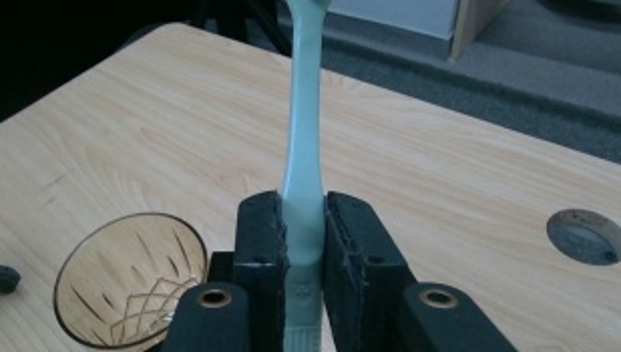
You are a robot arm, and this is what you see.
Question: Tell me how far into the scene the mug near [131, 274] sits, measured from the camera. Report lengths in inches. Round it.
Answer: ~10 in.

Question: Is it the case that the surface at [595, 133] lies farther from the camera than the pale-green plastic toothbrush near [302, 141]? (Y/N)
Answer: Y.

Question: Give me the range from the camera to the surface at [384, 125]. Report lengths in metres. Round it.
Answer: ~0.42 m.

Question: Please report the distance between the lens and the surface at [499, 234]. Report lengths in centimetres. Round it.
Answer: ~33 cm.

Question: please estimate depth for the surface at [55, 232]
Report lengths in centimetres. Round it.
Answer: ~36 cm.

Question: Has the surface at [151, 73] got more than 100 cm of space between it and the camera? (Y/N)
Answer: N.

